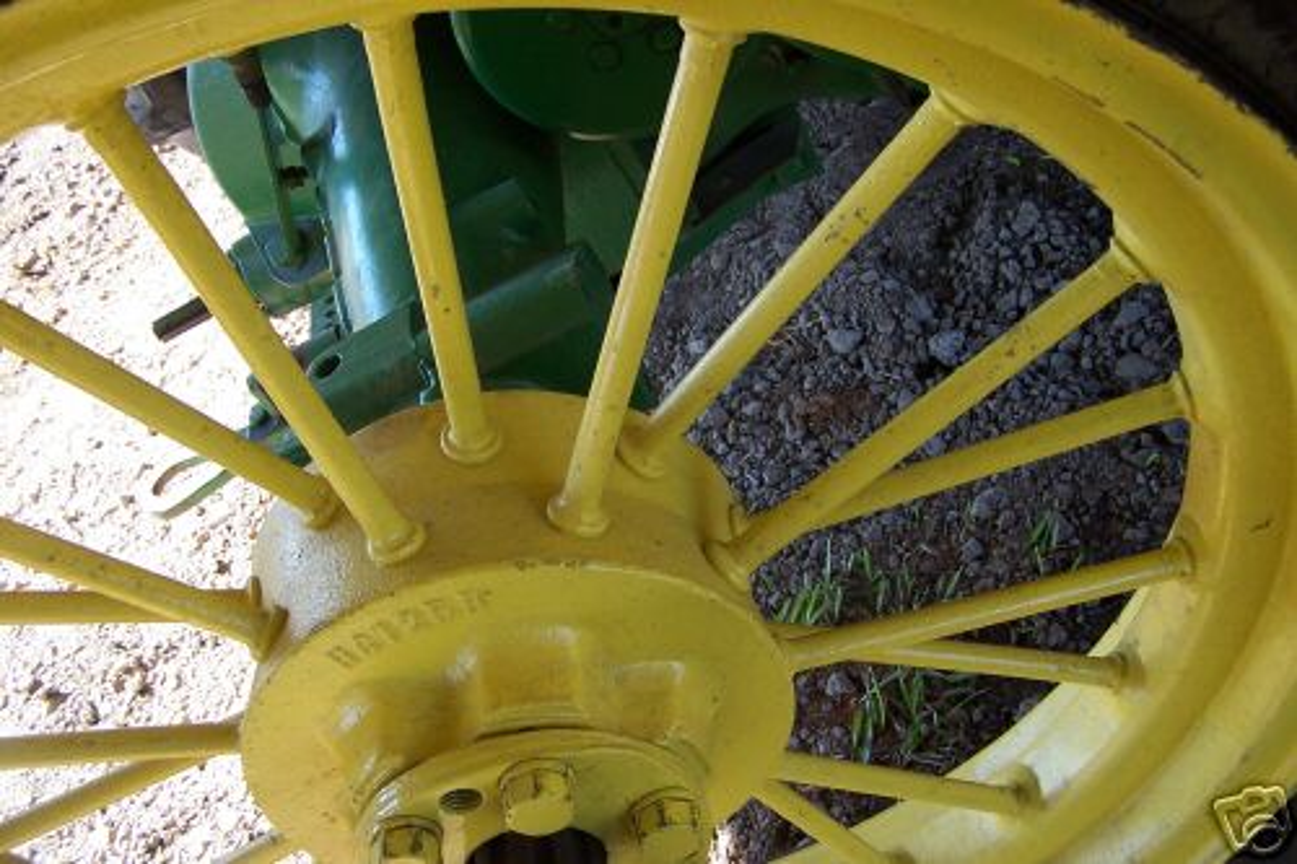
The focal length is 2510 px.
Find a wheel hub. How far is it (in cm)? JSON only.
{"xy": [509, 652], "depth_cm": 128.7}
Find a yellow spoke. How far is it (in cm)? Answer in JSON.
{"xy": [644, 276], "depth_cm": 124.0}
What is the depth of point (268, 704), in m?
1.288
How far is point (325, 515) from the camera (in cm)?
129.9
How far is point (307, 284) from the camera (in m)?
1.853
